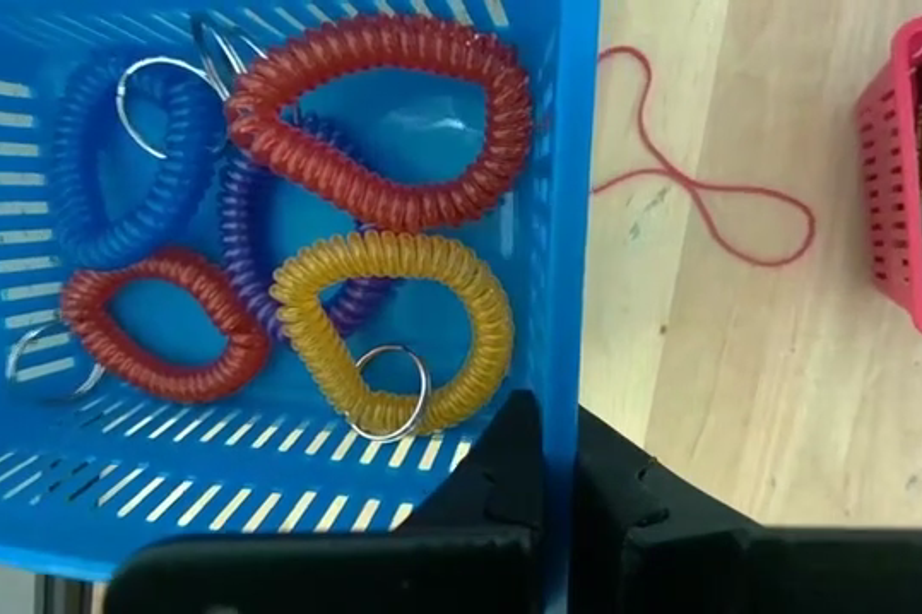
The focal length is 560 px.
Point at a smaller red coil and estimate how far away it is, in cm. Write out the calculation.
Location: (182, 383)
Edges: (124, 268), (215, 399)
Size in the image = √((215 − 124)² + (399 − 268)²) = 160 px
True size ≈ 5.9 cm
Depth = focal length × true size / size in the image = 560 × 5.9 / 160 = 20.6 cm
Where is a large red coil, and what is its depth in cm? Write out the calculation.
Location: (418, 43)
Edges: (230, 123), (531, 123)
Size in the image = 531 − 230 = 301 px
True size ≈ 8.4 cm
Depth = focal length × true size / size in the image = 560 × 8.4 / 301 = 15.6 cm
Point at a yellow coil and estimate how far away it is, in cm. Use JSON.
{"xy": [378, 255], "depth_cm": 15.8}
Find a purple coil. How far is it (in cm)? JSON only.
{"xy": [356, 301], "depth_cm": 18.3}
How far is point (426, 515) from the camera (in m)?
0.061
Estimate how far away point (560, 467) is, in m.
0.080
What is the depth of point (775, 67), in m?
0.243
